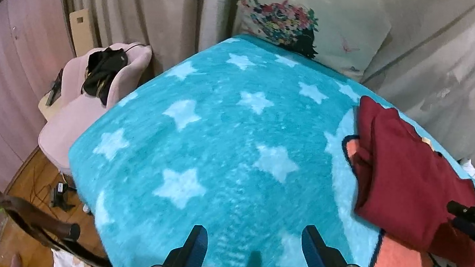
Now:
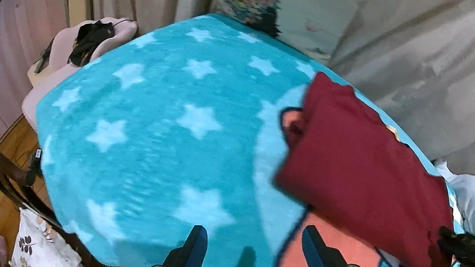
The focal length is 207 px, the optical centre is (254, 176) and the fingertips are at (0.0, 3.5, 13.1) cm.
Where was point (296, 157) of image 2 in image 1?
[374, 192]
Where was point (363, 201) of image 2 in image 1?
[422, 219]
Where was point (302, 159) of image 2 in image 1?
[378, 192]
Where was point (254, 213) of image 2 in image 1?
[344, 248]
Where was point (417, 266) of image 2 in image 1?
[462, 264]
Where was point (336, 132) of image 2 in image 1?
[395, 160]
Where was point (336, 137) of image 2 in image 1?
[396, 165]
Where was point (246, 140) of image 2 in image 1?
[323, 179]
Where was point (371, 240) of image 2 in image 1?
[428, 249]
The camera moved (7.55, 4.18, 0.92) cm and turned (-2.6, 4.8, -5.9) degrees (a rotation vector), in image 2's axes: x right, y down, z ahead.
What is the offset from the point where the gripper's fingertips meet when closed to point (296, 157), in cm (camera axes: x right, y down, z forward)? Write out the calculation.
Match in image 1: (374, 192)
Lens distortion: too large to triangulate
Estimated depth: about 21.6 cm
Right of the camera = (x - centre x) * depth / focal length = (296 - 254) * 21.6 / 207 = 4.4 cm
Down from the camera = (y - centre y) * depth / focal length = (157 - 176) * 21.6 / 207 = -2.0 cm
Offset = (right, down, depth) - fingertips = (4.4, -2.0, 21.6) - (0.0, 3.5, 13.1) = (4.4, -5.5, 8.5) cm
Is that point where the fingertips would close? no
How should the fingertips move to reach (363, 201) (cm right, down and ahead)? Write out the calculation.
Match in image 1: (422, 219)
Lens distortion: too large to triangulate
Estimated depth: about 22.4 cm
Right of the camera: about 13.1 cm
Down from the camera: about 3.1 cm
Offset = (right, down, depth) - fingertips = (13.1, 3.1, 22.4) - (0.0, 3.5, 13.1) = (13.1, -0.4, 9.3) cm
Is that point where the fingertips would close? no
